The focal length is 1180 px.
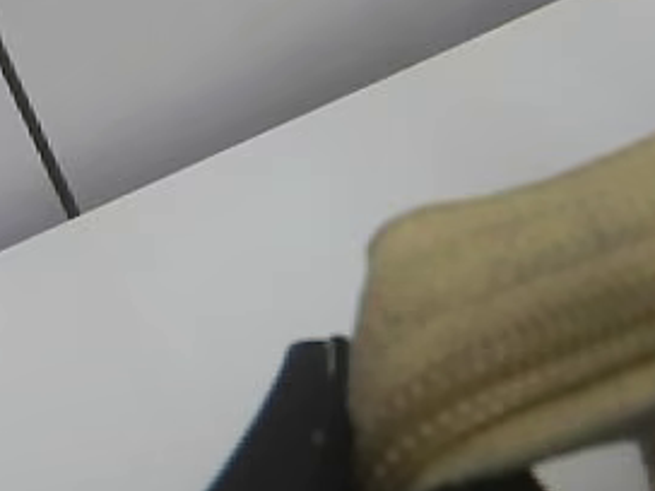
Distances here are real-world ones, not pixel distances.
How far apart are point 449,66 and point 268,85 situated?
8.4 cm

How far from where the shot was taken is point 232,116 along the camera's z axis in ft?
1.741

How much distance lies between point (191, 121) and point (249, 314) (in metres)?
0.131

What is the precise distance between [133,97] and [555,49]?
0.180 meters

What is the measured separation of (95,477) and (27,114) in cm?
16.4

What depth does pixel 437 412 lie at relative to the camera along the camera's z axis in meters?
0.090

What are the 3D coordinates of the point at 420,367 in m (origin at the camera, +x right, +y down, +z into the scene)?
(0.007, 0.009, 0.093)

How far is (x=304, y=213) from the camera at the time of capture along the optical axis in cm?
45.4

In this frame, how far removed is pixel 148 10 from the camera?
1.571 feet

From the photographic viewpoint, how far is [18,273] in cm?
46.5

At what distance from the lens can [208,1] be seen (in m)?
0.491

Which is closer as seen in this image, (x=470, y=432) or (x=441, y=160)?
(x=470, y=432)

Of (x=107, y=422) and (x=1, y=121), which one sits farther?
(x=1, y=121)

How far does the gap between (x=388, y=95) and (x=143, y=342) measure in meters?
0.153

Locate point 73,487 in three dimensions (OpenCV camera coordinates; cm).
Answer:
(-7.9, 7.5, 38.4)

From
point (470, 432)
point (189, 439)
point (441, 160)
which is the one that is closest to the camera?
point (470, 432)

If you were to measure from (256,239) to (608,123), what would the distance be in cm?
14.3

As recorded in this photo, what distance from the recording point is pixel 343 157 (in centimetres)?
47.3

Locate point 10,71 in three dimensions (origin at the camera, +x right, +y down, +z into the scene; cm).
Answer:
(-12.4, -6.9, 46.3)

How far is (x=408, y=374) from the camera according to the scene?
0.094 meters

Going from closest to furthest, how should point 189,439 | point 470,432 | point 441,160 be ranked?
point 470,432
point 189,439
point 441,160

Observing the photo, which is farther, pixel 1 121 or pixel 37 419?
pixel 1 121

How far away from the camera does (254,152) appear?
489 mm
